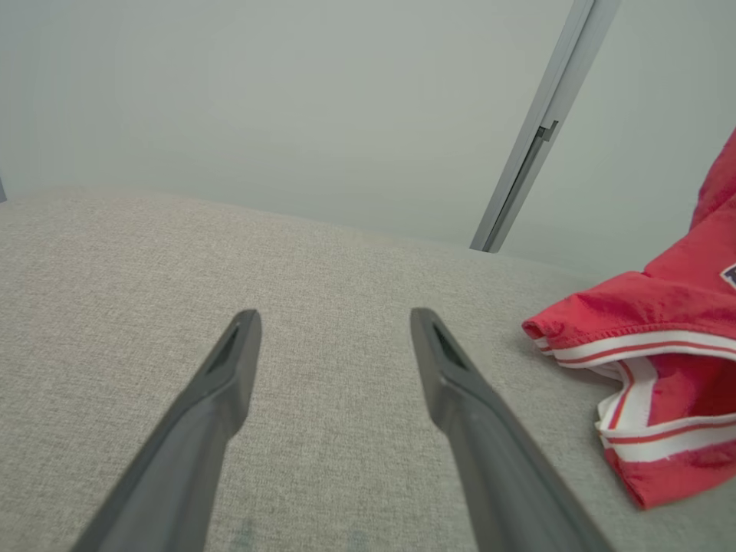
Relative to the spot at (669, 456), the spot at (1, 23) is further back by 31.2 cm.
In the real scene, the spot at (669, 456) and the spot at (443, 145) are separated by 54.9 cm, point to point.
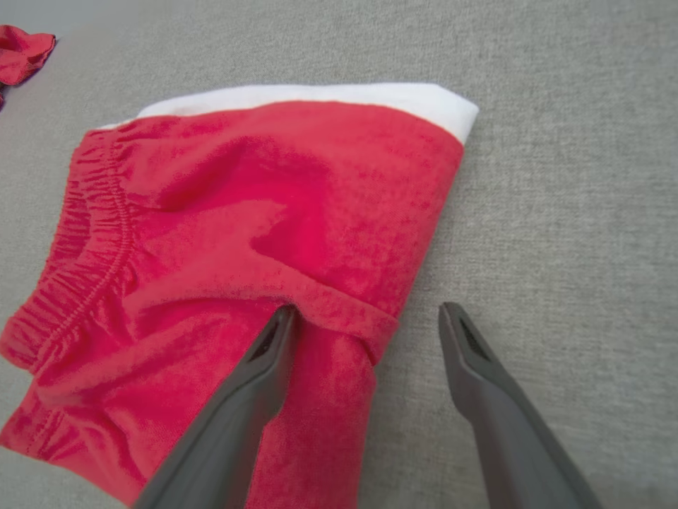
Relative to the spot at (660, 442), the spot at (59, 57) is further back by 27.0 cm.
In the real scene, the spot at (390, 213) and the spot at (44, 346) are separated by 14.3 cm, point to point.
